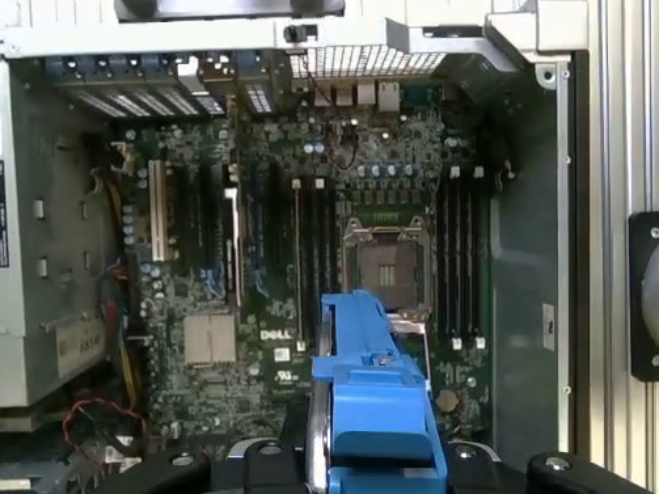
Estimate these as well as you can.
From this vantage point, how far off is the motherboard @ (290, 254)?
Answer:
Roughly 45.8 centimetres.
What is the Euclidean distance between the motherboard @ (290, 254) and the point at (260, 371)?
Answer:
Roughly 10.8 centimetres.
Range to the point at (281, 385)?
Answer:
Roughly 46.4 centimetres.
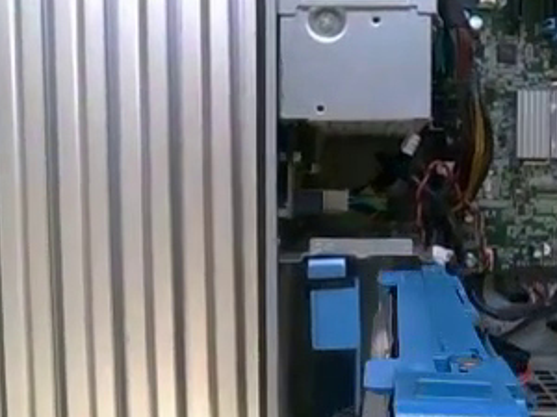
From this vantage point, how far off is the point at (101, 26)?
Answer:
Roughly 48.9 centimetres.
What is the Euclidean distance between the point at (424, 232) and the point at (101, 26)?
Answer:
Roughly 25.1 centimetres.
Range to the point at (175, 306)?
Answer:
Roughly 49.4 centimetres.
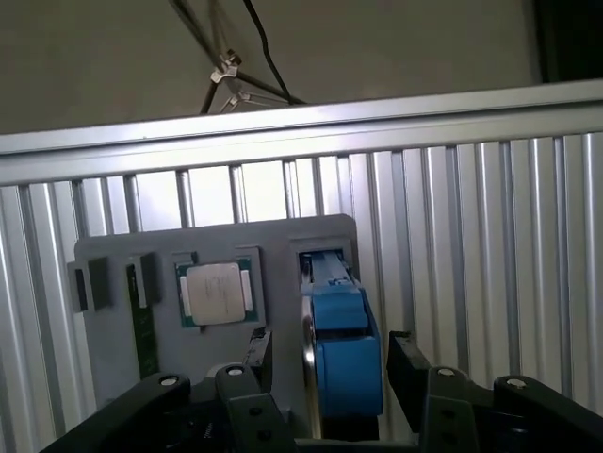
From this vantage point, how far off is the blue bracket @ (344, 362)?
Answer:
Roughly 12.2 centimetres.
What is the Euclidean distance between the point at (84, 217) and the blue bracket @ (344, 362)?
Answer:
Roughly 24.0 centimetres.
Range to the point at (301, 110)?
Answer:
Roughly 27.0 centimetres.
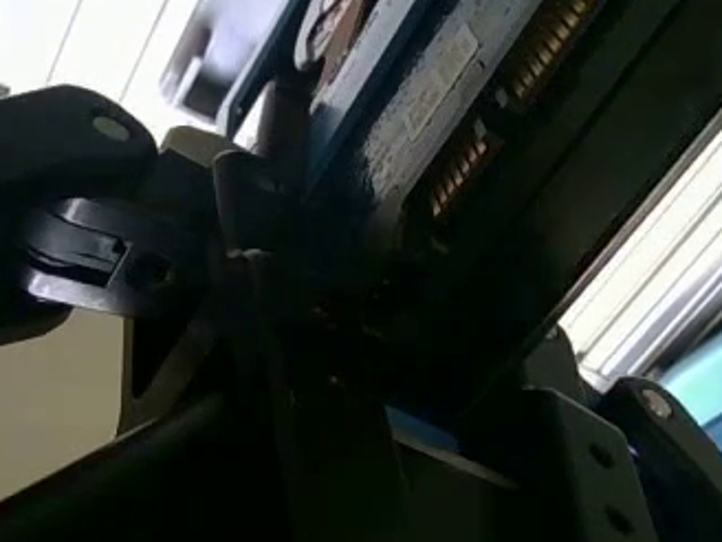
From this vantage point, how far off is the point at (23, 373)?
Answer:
Roughly 143.1 centimetres.
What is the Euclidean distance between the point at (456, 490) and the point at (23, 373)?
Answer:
Roughly 145.8 centimetres.
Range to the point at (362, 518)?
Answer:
Roughly 7.5 centimetres.
